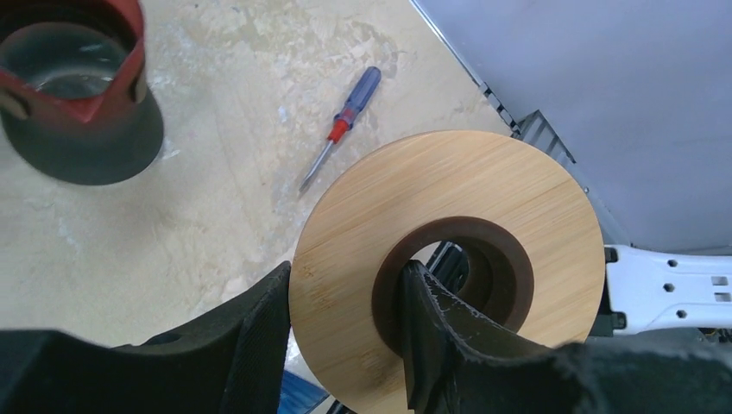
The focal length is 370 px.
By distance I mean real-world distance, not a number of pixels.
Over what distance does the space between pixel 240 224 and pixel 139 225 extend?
71mm

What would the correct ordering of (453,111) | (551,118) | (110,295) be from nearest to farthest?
(110,295), (453,111), (551,118)

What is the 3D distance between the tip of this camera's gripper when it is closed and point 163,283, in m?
0.188

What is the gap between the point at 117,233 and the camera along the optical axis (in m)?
0.259

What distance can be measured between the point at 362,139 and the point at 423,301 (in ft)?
0.970

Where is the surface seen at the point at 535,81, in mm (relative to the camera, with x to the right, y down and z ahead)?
(225, -177, 505)

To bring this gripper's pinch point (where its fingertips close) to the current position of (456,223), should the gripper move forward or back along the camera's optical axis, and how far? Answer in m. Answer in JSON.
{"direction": "back", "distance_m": 0.020}

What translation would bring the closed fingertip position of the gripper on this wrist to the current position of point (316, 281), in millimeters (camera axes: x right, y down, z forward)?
(-11, 0, -21)

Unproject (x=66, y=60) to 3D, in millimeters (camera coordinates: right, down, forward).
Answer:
(-208, -102, 250)

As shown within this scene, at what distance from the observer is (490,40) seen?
494 millimetres

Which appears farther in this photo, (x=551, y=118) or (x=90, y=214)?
(x=551, y=118)

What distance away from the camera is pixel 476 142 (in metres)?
0.122

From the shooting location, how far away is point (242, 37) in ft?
1.112

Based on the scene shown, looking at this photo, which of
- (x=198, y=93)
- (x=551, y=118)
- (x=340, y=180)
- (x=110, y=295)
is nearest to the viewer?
(x=340, y=180)

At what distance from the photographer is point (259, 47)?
0.345 meters

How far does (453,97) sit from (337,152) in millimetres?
189

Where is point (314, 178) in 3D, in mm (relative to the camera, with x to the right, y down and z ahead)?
(-53, -30, 345)

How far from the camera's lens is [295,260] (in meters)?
0.126

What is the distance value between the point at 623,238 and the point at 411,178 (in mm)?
593

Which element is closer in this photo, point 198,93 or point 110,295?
point 110,295

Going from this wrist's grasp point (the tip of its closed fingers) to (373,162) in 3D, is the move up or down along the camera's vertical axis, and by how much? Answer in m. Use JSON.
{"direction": "up", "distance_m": 0.040}

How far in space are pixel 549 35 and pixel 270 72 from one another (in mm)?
342

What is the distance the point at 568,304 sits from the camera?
0.464 feet

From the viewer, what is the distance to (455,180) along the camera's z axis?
124mm

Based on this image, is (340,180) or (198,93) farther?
(198,93)

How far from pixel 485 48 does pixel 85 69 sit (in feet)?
1.472

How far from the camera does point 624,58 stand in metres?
0.424
